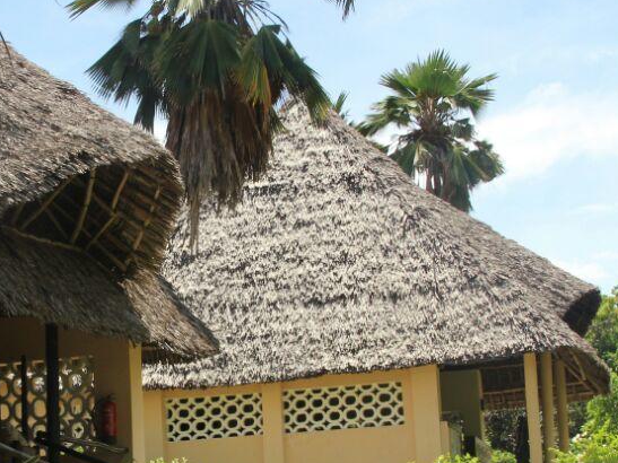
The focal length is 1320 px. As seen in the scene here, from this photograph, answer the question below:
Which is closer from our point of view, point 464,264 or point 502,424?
point 464,264

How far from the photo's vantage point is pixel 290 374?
19.3 meters

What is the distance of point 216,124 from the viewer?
1719 cm

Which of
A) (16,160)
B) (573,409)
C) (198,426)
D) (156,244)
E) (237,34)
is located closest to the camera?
(16,160)

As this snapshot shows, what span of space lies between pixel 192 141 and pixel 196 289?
4463 millimetres

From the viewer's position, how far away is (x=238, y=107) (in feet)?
57.1

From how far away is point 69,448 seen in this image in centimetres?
1155

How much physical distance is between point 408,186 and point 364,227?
1.29 metres

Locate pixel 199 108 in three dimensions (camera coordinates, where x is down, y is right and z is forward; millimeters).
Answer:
(-1602, -1435, 17283)

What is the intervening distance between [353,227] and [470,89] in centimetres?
1012

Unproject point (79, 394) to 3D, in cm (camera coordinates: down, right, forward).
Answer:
(167, -234, 1326)

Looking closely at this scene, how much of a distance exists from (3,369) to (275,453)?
25.8 ft

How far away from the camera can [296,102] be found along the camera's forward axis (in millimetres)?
23817

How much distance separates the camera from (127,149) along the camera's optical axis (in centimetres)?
1145

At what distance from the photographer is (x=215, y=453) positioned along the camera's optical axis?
20.5 m

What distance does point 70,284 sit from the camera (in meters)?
11.5

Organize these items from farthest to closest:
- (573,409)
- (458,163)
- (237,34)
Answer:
(573,409)
(458,163)
(237,34)

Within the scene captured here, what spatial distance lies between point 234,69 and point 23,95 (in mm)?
4807

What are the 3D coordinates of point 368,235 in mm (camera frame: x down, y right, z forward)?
(66, 916, 20694)

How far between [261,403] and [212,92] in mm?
5645

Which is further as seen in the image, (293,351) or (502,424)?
(502,424)

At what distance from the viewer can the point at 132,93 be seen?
17744 mm

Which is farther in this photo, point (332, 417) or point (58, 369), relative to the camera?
point (332, 417)
